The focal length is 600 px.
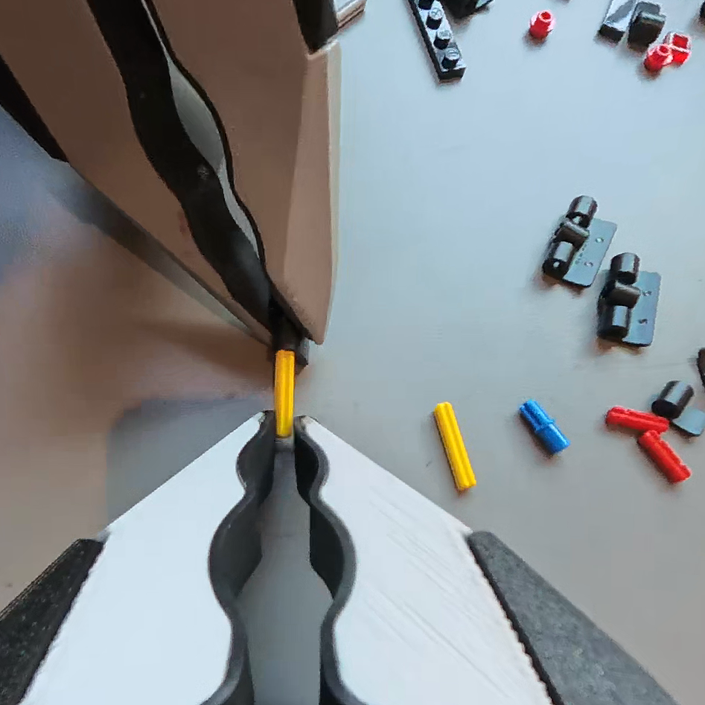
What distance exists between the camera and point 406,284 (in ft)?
0.595

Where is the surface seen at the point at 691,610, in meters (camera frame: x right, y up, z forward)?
(0.085, -0.067, 0.151)

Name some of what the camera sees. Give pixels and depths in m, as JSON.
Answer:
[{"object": "blue pin", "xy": [543, 426], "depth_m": 0.162}, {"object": "loose yellow axle", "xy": [455, 446], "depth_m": 0.157}, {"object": "thin yellow axle", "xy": [284, 392], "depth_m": 0.149}]

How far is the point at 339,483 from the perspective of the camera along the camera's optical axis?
107 mm

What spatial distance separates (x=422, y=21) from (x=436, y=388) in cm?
12.3

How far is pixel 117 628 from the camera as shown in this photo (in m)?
0.070

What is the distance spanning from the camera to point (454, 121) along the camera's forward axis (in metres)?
0.209

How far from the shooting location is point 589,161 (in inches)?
8.26

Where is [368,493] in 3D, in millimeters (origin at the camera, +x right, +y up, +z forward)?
(2, -26, 105)

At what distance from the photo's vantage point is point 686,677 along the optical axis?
14.3cm

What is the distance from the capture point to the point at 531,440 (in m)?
0.166

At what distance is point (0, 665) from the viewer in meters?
0.063

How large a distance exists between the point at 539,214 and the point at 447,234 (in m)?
0.029
